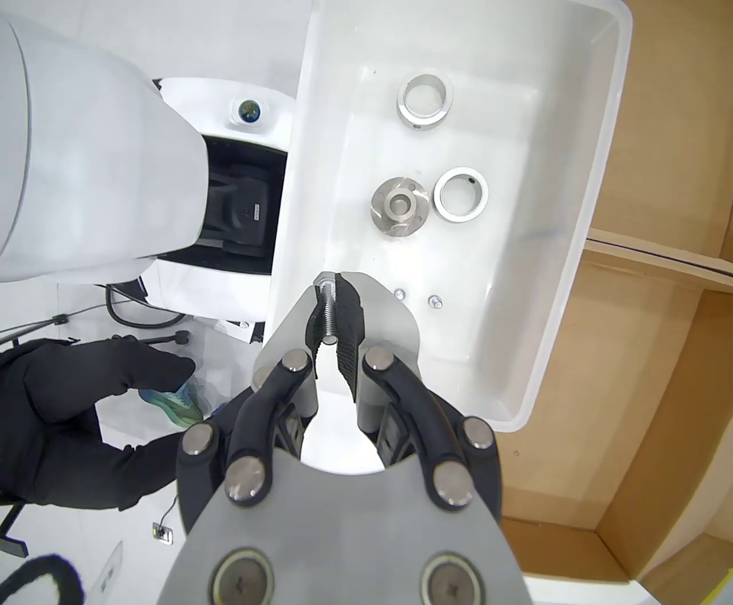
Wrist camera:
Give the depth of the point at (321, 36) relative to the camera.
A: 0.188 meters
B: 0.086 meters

A: 0.188 meters

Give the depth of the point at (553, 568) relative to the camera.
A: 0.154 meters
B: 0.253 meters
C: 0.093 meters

B: 0.253 meters

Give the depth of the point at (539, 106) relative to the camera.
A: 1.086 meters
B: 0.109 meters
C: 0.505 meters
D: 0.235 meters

D: 0.235 meters

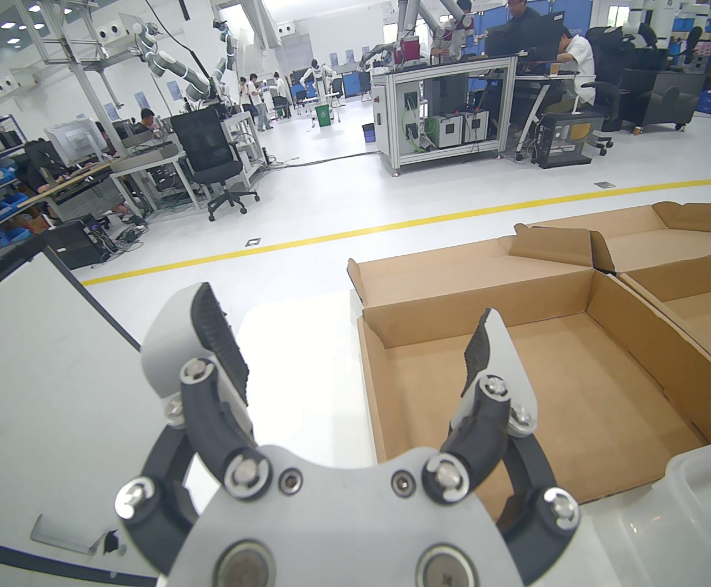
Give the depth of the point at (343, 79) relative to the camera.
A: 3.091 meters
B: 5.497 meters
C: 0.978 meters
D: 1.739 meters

B: 5.497 meters

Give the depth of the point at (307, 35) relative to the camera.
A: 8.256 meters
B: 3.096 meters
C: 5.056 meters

C: 5.056 meters

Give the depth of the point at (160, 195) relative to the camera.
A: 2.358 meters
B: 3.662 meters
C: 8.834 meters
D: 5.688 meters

B: 3.662 meters

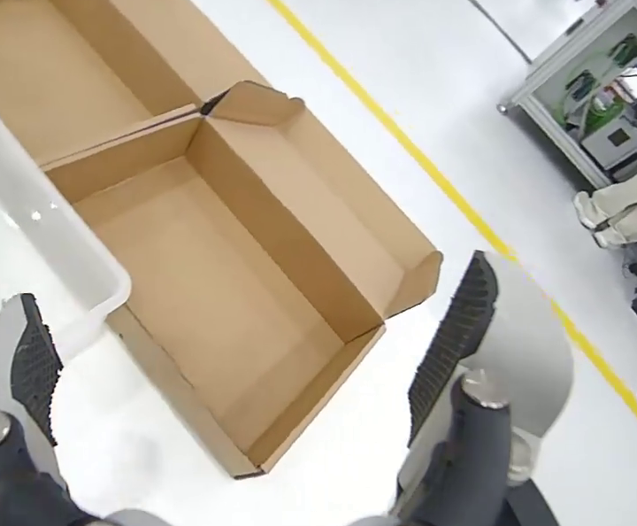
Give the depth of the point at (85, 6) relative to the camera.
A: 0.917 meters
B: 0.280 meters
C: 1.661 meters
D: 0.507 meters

D: 0.507 meters

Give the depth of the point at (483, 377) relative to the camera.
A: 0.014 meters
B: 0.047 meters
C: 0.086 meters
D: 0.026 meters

C: 0.086 meters

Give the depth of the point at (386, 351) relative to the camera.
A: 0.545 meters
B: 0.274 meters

A: 0.545 meters

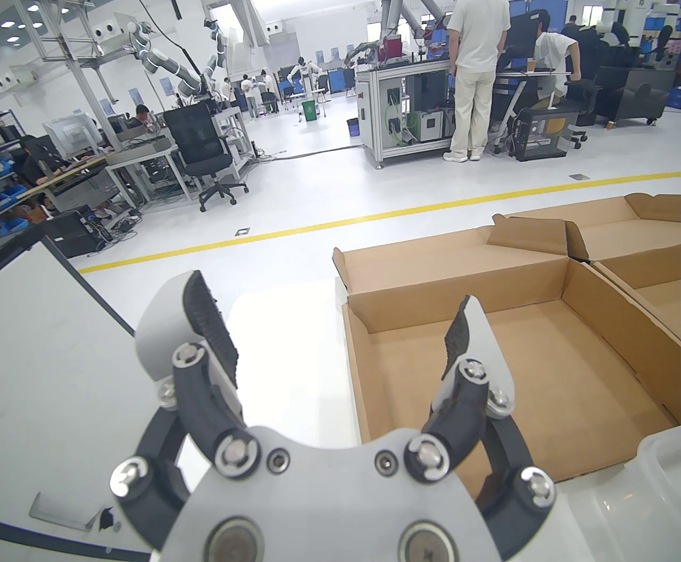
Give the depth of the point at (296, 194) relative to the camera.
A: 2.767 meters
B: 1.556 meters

A: 2.767 meters

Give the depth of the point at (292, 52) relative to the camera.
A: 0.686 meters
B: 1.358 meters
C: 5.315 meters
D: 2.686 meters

C: 5.315 meters

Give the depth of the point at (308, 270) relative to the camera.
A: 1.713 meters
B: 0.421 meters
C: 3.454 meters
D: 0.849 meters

A: 1.713 meters

